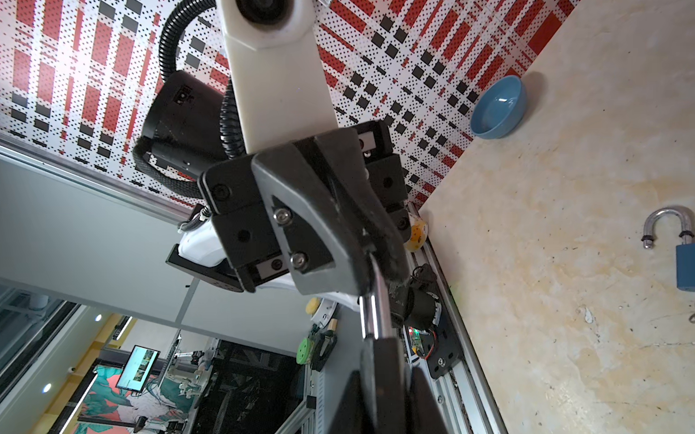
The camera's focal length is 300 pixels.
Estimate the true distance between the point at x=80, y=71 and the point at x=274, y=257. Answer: ~68.5 centimeters
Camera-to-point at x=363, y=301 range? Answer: ~9.1 centimeters
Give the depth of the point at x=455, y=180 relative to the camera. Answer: ~63.5 centimeters
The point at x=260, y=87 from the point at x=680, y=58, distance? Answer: ~48.6 centimeters
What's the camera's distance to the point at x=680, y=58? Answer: ~31.8 centimeters
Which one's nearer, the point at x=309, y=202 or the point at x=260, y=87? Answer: the point at x=309, y=202
